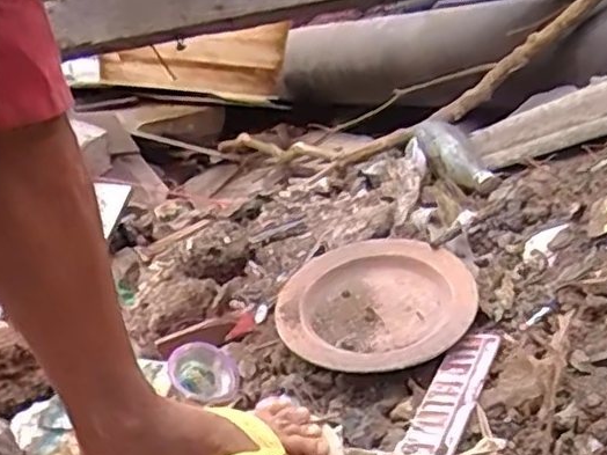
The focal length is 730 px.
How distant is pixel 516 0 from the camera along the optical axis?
1.192 m

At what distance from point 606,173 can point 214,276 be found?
0.455 meters

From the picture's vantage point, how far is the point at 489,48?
114.3 centimetres

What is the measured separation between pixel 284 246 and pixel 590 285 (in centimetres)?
42.4

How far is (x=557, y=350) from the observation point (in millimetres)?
579

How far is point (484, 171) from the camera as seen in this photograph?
3.033ft

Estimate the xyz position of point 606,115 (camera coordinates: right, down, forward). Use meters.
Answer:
(0.359, -0.133, 0.854)

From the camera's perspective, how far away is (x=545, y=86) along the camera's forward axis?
1048 millimetres

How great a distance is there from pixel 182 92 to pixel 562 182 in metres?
1.190

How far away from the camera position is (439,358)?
659 mm

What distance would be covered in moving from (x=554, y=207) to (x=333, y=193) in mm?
405

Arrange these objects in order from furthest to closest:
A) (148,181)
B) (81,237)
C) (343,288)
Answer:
1. (148,181)
2. (343,288)
3. (81,237)

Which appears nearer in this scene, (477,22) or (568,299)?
(568,299)

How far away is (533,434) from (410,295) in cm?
21.5

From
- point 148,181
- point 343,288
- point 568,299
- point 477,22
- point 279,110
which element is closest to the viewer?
point 568,299

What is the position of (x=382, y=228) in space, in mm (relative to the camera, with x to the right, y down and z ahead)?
(92, 2, 846)

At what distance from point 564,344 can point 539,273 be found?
0.141m

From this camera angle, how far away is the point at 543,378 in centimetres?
55.1

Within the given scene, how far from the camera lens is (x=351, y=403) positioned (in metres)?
0.659

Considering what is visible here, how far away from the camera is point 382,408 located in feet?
2.121

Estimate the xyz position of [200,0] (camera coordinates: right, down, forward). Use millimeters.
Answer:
(-156, -350, 1211)

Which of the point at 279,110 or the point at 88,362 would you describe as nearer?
the point at 88,362

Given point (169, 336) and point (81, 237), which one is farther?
point (169, 336)
